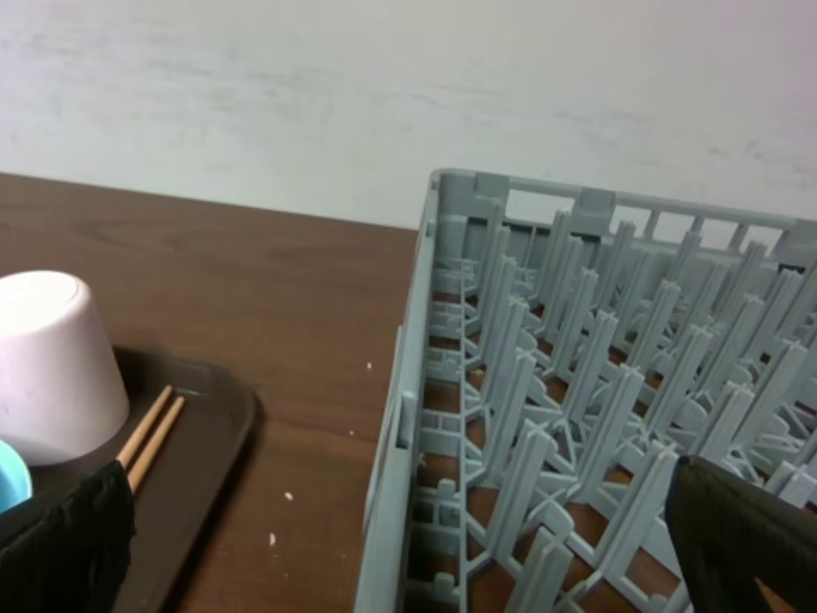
Suppose the cup was the goal and the gripper had been traveling to the right as the camera sees it. Has it overshot or stopped short?
Answer: Overshot.
Does the cup appear somewhere other than left of the photo's centre?
Answer: No.
